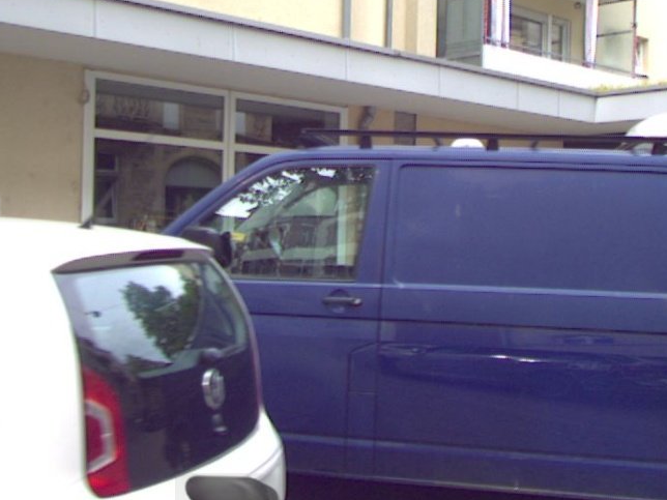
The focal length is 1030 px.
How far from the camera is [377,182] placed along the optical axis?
5197 mm

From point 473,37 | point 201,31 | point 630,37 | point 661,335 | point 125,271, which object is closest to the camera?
point 125,271

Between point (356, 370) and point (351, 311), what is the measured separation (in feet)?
0.92

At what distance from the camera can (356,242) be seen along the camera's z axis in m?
5.27

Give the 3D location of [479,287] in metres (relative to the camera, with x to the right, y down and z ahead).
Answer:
(0.69, 0.17, 5.01)

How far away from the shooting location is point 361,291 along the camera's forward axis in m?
5.11

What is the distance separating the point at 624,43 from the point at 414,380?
18.3 meters

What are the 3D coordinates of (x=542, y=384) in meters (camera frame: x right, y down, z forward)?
(0.99, 0.62, 4.95)

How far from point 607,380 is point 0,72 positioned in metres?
6.98

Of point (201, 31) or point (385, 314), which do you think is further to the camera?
point (201, 31)

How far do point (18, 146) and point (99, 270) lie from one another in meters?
7.33

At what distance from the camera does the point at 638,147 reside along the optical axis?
5.11 m

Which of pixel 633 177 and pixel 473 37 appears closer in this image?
pixel 633 177

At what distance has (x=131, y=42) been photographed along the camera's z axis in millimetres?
9275

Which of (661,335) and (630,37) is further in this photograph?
(630,37)

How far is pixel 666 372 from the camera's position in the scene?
16.0 feet

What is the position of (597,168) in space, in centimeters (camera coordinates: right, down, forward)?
(128, -38, 509)

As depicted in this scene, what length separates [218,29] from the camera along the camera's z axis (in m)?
9.70

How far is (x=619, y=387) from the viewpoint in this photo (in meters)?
4.90

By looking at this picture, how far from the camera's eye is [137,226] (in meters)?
3.80

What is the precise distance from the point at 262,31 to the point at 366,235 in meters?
5.40

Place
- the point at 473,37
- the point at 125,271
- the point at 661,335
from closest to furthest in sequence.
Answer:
the point at 125,271 < the point at 661,335 < the point at 473,37

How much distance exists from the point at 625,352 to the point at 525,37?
17349 millimetres
